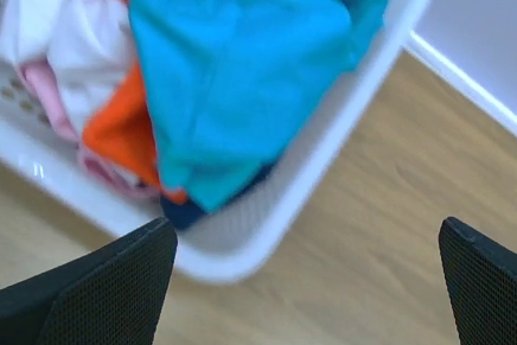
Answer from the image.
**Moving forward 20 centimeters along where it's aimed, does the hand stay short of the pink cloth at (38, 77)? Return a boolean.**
false

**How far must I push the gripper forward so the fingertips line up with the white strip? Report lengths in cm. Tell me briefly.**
The white strip is 37.5 centimeters ahead.

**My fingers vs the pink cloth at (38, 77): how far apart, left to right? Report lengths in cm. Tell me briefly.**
For the pink cloth at (38, 77): 18.7 centimeters to the left.

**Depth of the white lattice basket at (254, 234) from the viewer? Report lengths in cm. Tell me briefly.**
About 28.5 centimeters.

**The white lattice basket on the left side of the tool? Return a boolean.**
true

